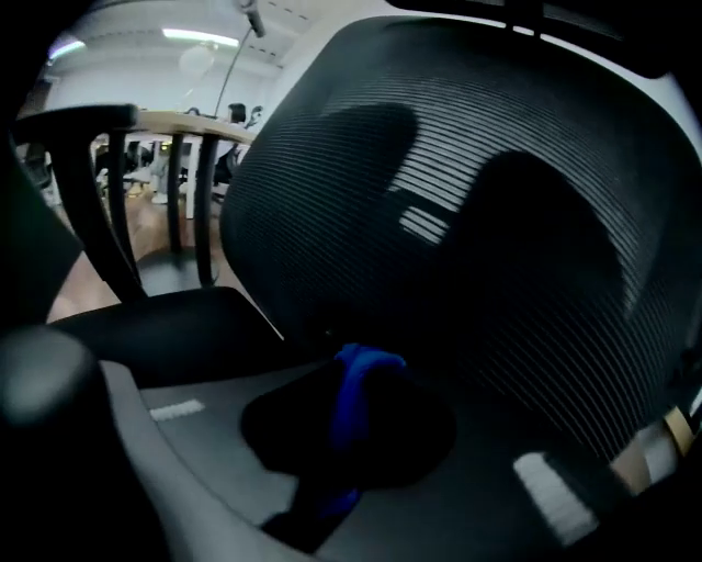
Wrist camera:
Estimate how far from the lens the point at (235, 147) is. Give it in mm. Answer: About 1211 mm
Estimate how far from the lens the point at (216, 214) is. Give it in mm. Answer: About 1367 mm
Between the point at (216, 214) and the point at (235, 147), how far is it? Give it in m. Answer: About 0.726 m
